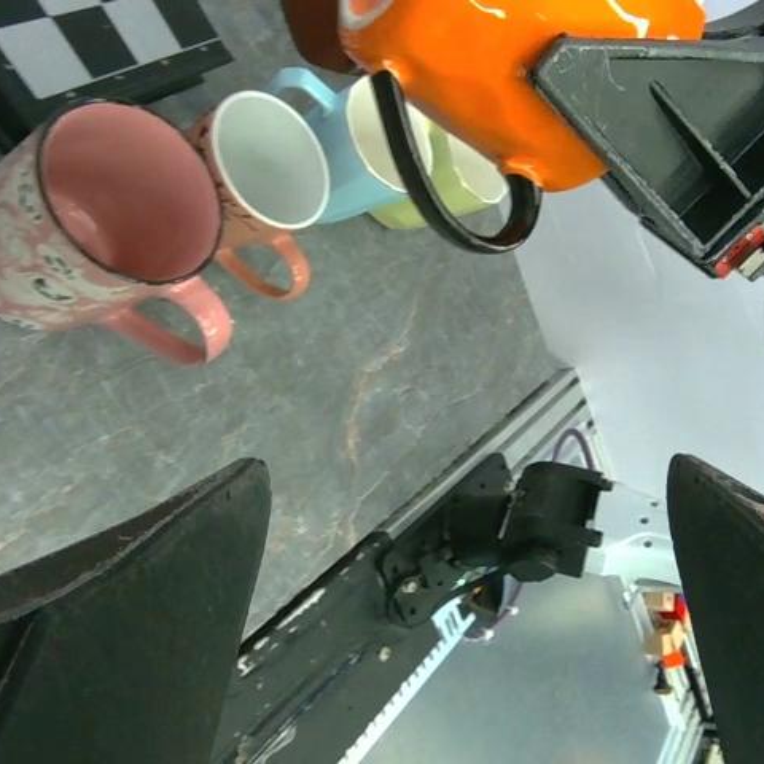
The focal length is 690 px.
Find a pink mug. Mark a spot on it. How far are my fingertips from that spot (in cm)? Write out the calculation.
Where the fingertips would meet: at (464, 470), depth ≈ 14.9 cm
Pink mug: at (132, 207), depth ≈ 36.2 cm
Ahead = object depth - fingertip depth = 36.2 - 14.9 = 21.3 cm
Right of the fingertips ≈ -17.9 cm
Down from the fingertips ≈ -11.2 cm
Distance = √(ahead² + right² + down²) = √(21.3² + (-17.9)² + (-11.2)²) = 30.0 cm
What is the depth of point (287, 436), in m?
0.501
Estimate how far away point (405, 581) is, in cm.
55.6
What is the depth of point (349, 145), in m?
0.442
